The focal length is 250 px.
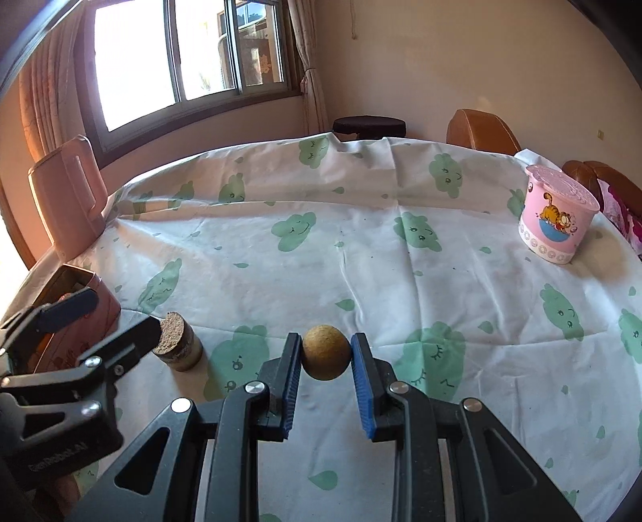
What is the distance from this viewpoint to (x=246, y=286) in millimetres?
195

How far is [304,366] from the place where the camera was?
11.0cm

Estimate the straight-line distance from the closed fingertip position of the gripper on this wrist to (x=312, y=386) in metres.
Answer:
0.028

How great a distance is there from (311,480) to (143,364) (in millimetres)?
146

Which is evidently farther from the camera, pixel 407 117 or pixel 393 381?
pixel 407 117

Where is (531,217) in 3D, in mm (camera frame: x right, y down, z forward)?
(228, -66, 193)

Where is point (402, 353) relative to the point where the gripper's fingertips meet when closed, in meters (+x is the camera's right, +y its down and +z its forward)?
(0.047, 0.010, 0.011)

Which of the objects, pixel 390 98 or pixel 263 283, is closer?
pixel 263 283

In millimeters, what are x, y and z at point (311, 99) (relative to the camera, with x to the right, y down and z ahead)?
(-104, -1562, 1761)

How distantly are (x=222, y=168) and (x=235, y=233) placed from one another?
0.448ft

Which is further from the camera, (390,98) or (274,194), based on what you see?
(390,98)

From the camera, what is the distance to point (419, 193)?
265 millimetres

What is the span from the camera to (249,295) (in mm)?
187

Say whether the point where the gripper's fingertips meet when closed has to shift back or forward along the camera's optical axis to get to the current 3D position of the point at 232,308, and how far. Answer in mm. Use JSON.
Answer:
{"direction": "forward", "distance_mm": 50}

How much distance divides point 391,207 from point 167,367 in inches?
10.59

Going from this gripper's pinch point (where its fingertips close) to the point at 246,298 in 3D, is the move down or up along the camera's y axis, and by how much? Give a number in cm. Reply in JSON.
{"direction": "up", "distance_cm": 2.0}

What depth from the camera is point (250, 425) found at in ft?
0.202

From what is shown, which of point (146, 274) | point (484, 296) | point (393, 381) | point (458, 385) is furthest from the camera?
point (146, 274)

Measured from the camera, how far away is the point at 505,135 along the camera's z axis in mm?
787

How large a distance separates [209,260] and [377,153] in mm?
239

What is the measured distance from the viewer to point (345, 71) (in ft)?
5.578

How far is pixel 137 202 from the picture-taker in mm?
326

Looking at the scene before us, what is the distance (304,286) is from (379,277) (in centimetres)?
5.8

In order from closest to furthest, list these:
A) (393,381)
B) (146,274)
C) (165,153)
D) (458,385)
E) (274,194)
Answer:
(393,381) → (458,385) → (146,274) → (274,194) → (165,153)

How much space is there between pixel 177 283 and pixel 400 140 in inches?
12.76

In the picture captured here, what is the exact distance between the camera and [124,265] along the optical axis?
239 mm

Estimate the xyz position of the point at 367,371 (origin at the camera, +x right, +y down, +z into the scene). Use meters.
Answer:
(0.017, 0.036, 0.088)
